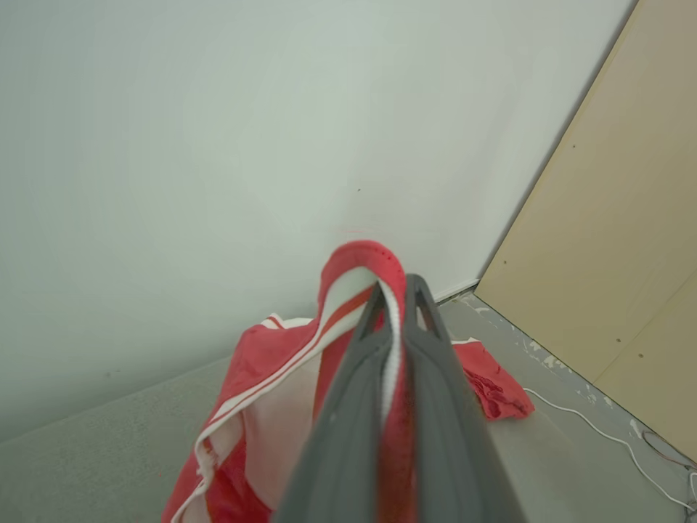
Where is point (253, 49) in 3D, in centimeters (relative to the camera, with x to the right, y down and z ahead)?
(-10.1, -22.8, 39.7)

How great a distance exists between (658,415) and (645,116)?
0.733m

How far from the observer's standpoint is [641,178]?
74.3 cm

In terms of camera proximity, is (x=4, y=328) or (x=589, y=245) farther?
(x=589, y=245)

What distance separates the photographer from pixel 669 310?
2.392 ft

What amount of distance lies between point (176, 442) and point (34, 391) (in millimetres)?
198

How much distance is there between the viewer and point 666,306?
734 millimetres

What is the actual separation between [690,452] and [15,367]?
129.7cm

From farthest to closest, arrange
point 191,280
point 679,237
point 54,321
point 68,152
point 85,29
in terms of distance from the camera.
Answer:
point 679,237
point 191,280
point 54,321
point 68,152
point 85,29

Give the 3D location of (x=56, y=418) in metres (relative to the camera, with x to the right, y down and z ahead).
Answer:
(-0.400, 0.216, 0.503)

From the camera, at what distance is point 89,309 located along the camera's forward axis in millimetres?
473

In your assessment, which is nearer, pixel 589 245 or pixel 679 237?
pixel 679 237

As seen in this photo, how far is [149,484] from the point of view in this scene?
39.1 centimetres

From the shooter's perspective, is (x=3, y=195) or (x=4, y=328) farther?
(x=4, y=328)

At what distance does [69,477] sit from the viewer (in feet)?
1.268

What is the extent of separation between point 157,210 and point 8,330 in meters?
0.208

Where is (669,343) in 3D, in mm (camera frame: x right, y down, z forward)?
(777, 199, 736)

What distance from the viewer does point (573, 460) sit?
1.878 ft

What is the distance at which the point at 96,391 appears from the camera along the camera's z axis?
20.82 inches

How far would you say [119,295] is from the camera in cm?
49.0

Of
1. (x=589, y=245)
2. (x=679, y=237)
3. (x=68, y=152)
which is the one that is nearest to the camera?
(x=68, y=152)

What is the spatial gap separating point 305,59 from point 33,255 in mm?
372

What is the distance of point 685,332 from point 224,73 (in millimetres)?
1040
